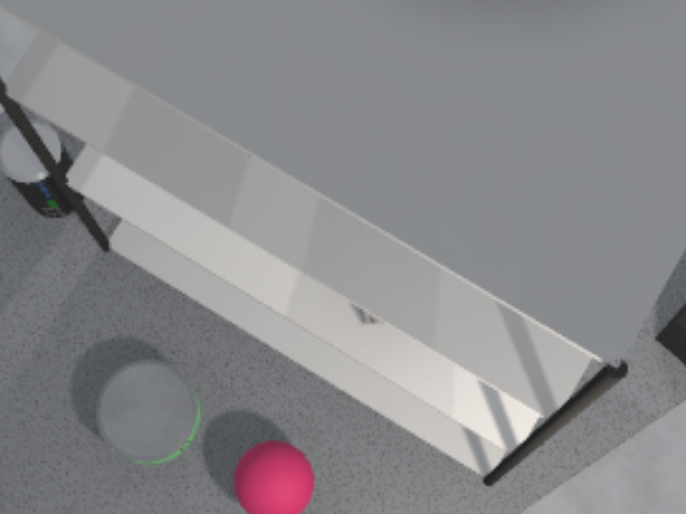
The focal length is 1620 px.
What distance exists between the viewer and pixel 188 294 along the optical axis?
1.411m

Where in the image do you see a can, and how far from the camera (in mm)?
(148, 411), 1361 mm

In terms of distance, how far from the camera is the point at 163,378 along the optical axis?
1367 mm

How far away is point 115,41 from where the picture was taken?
752mm

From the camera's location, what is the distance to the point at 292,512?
1.332 meters

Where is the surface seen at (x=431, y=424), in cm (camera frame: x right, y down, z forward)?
(7.5, 14.1, 138.7)

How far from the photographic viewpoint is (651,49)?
750mm

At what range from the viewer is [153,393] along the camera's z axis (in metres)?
1.364

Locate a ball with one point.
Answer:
(274, 482)

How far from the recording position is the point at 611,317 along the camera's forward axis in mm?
725

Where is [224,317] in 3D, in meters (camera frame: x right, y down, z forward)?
(-0.103, 0.052, 1.407)

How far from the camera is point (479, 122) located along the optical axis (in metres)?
0.743
